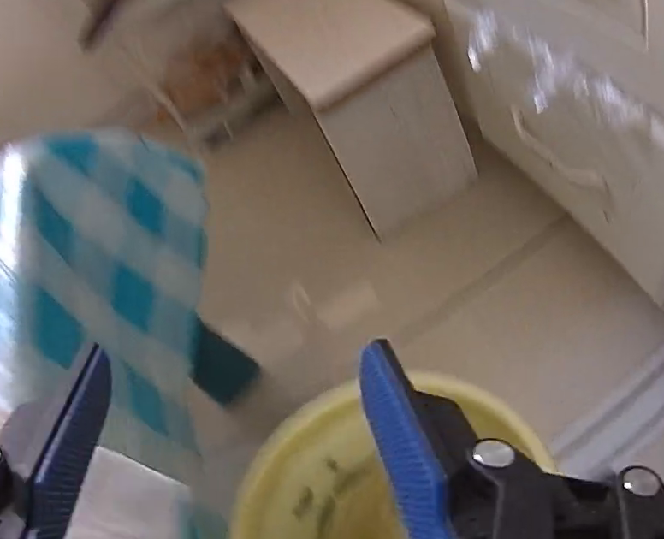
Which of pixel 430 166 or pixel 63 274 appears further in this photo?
pixel 430 166

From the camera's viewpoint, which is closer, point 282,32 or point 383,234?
point 282,32

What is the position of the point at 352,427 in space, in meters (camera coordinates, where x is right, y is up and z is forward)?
(0.019, -0.121, 0.393)

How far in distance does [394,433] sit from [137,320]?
16.43 inches

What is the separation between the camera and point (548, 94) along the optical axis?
1.375 ft

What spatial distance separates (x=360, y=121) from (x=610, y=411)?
1.453 ft

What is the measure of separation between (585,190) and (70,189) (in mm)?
499

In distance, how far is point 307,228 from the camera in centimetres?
81.4

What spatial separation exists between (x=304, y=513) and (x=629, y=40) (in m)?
0.435

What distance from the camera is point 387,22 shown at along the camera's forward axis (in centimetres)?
57.8

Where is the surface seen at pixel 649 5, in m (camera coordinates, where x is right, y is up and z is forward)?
(0.208, 0.154, 0.255)

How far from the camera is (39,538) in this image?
6.0 cm

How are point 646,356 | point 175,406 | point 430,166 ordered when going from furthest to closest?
point 430,166
point 646,356
point 175,406

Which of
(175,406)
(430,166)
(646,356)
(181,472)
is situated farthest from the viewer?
(430,166)

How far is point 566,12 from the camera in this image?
34.0cm

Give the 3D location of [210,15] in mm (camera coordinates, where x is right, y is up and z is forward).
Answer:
(-209, 463, 863)

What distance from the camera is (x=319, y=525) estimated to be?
43.3 centimetres

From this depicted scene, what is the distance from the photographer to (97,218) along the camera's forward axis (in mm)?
453

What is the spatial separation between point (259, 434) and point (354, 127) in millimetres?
401

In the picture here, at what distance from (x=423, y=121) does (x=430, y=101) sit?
1.07 inches

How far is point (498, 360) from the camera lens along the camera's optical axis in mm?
599

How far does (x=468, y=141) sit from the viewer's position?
0.757 metres

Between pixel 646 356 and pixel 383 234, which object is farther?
pixel 383 234
